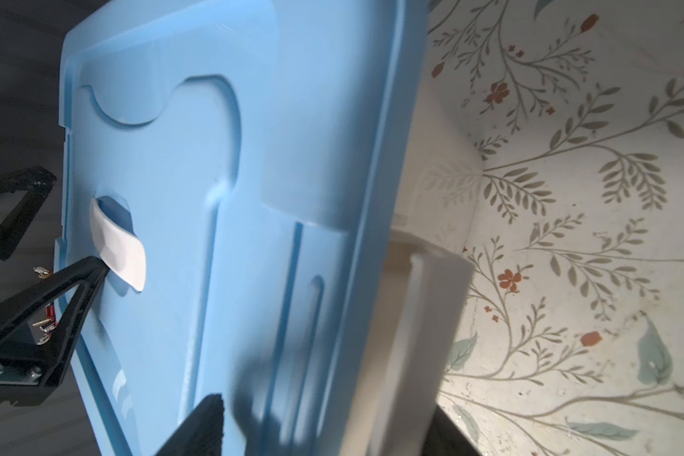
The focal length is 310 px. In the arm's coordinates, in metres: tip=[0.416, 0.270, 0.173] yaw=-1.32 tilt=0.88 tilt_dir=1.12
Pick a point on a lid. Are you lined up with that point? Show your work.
Lid: at (240, 76)
Where the gripper would land, going straight down: (314, 411)
Gap right in the picture ≈ -0.009 m
Gap up in the picture ≈ 0.093 m
Picture right, in the arm's axes = (cos(yaw), sin(yaw)) = (cos(-1.32), sin(-1.32)) = (0.248, -0.969)
Picture up, in the arm's axes = (-sin(yaw), cos(yaw)) = (0.969, 0.248)
Move = gap right * picture right + gap up * picture up = -0.009 * (0.248, -0.969) + 0.093 * (0.969, 0.248) = (0.088, 0.032) m
Goal = tip + move = (0.416, 0.270) + (0.088, 0.032) = (0.504, 0.302) m
Distance to move = sqrt(0.088^2 + 0.032^2) = 0.094 m
Lined up (within 0.02 m)? 0.094 >= 0.02, so no
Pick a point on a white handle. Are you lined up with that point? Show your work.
White handle: at (119, 247)
Where the gripper would land, going straight down: (314, 411)
Gap right in the picture ≈ -0.121 m
Gap up in the picture ≈ 0.048 m
Picture right, in the arm's axes = (cos(yaw), sin(yaw)) = (cos(-1.32), sin(-1.32)) = (0.248, -0.969)
Picture up, in the arm's axes = (-sin(yaw), cos(yaw)) = (0.969, 0.248)
Move = gap right * picture right + gap up * picture up = -0.121 * (0.248, -0.969) + 0.048 * (0.969, 0.248) = (0.017, 0.129) m
Goal = tip + move = (0.416, 0.270) + (0.017, 0.129) = (0.433, 0.399) m
Distance to move = sqrt(0.017^2 + 0.129^2) = 0.130 m
Lined up (within 0.02 m)? 0.130 >= 0.02, so no
